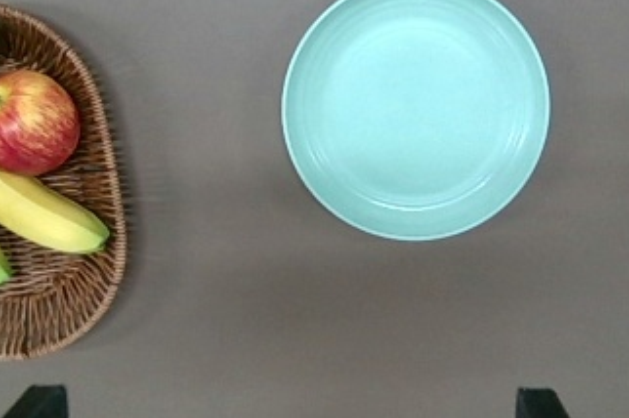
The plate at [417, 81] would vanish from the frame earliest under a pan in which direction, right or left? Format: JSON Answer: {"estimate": "left"}
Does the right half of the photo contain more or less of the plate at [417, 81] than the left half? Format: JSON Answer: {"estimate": "more"}
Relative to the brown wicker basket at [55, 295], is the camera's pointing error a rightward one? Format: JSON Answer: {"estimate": "yes"}
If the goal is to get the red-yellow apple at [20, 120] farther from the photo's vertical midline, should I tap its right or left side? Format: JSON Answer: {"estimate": "right"}
